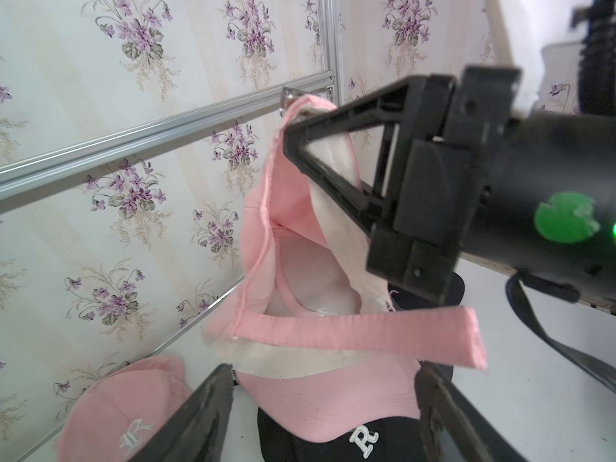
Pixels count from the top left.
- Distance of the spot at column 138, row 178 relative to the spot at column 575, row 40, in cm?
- approx 58.9 cm
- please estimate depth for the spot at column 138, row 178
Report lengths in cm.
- Roughly 50.7 cm.
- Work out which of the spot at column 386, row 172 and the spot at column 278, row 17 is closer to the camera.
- The spot at column 386, row 172.
